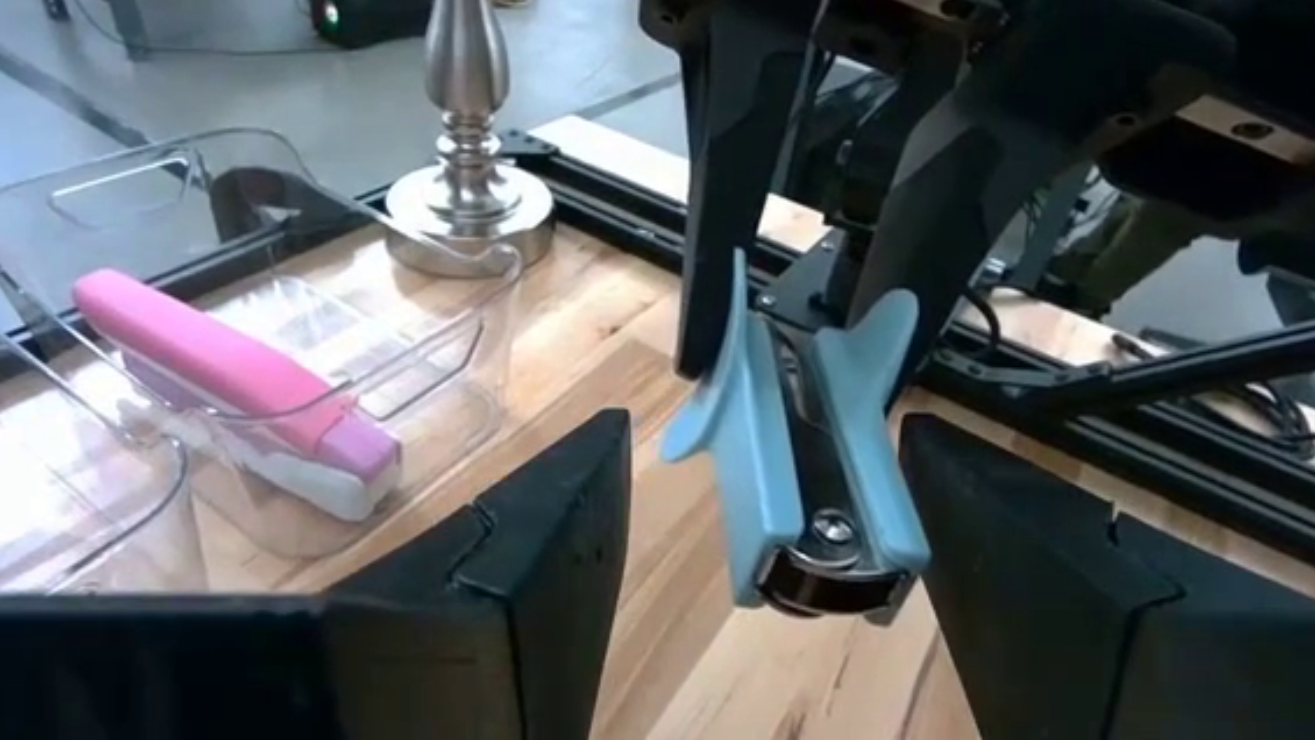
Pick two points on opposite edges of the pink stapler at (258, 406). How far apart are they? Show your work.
Physical span ≈ 18.3 cm
Opposite edges: (75, 284), (387, 492)
Span in pixels = √((387 − 75)² + (492 − 284)²) = 375 px
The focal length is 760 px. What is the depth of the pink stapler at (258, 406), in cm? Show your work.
Distance = focal length × physical span / span in pixels = 760 × 18.3 / 375 = 37.1 cm
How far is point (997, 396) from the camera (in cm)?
50.5
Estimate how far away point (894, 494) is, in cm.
9.1
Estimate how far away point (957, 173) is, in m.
0.122
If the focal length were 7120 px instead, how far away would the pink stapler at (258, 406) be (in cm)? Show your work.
Distance = focal length × physical span / span in pixels = 7120 × 18.3 / 375 = 347.5 cm
